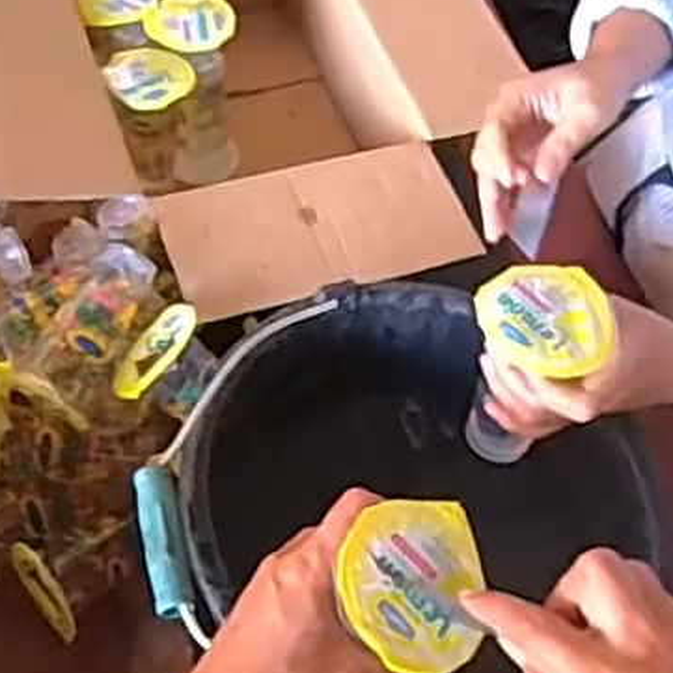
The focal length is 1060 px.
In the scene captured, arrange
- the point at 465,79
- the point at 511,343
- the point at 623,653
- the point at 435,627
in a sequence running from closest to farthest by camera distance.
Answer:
the point at 623,653 → the point at 435,627 → the point at 511,343 → the point at 465,79

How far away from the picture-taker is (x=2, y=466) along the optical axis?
74.3 cm

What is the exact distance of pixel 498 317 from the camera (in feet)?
1.91

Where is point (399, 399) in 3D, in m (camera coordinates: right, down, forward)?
(0.039, 0.040, 0.673)

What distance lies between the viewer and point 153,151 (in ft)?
3.01

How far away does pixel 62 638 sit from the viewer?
72.8 cm

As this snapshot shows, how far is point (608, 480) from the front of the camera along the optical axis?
24.56 inches

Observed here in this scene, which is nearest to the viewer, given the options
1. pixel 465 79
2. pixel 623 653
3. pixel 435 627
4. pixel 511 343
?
pixel 623 653

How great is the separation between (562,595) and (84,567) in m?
0.40

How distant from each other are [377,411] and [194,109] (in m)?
0.39

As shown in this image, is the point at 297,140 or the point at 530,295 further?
the point at 297,140

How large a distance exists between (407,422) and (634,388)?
143mm

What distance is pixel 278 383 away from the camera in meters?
0.65

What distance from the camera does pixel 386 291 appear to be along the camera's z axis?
2.214ft

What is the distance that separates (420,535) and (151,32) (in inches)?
22.93

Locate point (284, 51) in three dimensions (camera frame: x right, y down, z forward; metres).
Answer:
(-0.053, -0.287, 1.066)

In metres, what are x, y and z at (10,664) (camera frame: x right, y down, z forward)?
(-0.222, 0.223, 0.714)

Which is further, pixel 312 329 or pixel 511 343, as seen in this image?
pixel 312 329

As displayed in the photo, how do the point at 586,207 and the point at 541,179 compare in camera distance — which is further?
the point at 586,207

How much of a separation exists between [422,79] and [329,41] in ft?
0.53

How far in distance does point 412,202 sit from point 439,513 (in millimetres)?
380

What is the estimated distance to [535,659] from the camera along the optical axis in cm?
42.7

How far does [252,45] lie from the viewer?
1.07 metres
